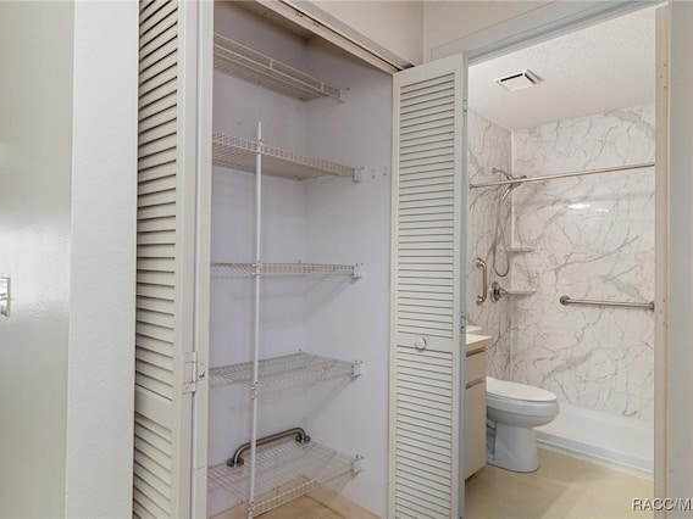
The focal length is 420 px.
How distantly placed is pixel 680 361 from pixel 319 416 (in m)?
2.08

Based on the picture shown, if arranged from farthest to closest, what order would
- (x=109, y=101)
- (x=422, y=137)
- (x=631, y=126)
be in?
(x=631, y=126) > (x=422, y=137) > (x=109, y=101)

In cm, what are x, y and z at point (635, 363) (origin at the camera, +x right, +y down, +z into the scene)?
(212, 77, 320)

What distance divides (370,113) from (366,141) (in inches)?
5.3

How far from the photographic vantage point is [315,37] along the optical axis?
2.30 m

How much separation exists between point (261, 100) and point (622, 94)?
2.46 meters

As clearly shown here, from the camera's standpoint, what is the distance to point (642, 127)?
3.15m

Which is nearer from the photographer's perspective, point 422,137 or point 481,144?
point 422,137

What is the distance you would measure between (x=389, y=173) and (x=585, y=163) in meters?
2.22

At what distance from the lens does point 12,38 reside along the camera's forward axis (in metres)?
1.30

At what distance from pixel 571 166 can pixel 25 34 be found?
353cm

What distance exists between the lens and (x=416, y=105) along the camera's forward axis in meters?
1.88

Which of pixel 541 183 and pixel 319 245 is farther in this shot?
pixel 541 183

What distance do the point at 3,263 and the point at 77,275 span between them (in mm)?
757

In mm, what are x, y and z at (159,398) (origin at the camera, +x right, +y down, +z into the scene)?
(-416, 310, 928)

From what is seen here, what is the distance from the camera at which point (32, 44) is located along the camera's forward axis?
1113 mm

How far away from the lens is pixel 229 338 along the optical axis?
79.0 inches

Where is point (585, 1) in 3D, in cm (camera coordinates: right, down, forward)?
(81, -88, 148)

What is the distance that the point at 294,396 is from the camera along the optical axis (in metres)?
2.27

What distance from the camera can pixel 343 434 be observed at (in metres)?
2.14

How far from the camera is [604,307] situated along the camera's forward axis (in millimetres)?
3338

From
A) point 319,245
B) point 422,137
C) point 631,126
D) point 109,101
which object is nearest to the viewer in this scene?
point 109,101

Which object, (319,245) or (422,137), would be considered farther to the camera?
(319,245)
